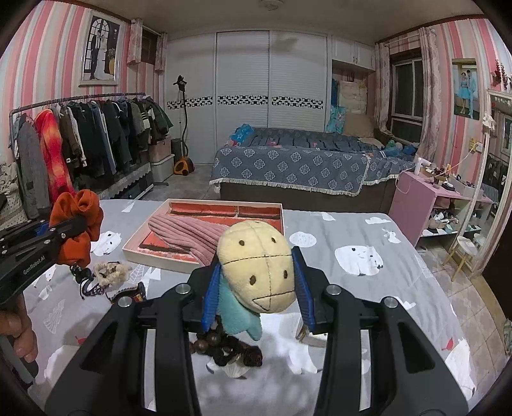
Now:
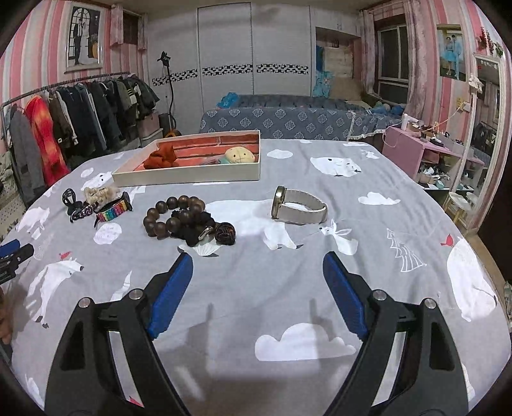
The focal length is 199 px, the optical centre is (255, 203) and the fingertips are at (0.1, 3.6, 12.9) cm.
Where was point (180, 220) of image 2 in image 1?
[207, 343]
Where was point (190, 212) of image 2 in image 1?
[217, 335]
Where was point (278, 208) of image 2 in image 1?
[304, 336]
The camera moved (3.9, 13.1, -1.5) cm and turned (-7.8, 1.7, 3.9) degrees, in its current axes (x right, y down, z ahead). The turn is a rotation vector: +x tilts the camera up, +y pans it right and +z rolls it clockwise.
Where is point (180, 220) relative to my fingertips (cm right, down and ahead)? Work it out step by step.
Match in image 1: (207, 343)
Lens distortion: too large to triangulate
Estimated depth ~ 23.6 cm
Right of the camera ~ -9.5 cm
Down from the camera ~ 2.2 cm
Offset = (right, down, depth) - fingertips = (-9.5, 2.2, 23.6) - (0.1, 3.6, 12.9) = (-9.6, -1.4, 10.7) cm
Would closing now pinch that exact spot? no
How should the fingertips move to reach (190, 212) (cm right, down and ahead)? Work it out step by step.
Match in image 1: (217, 335)
Lens distortion: too large to triangulate
Estimated depth ~ 24.4 cm
Right of the camera ~ -8.4 cm
Down from the camera ~ 1.1 cm
Offset = (right, down, depth) - fingertips = (-8.4, 1.1, 24.4) - (0.1, 3.6, 12.9) = (-8.5, -2.5, 11.5) cm
Would closing now pinch that exact spot? no
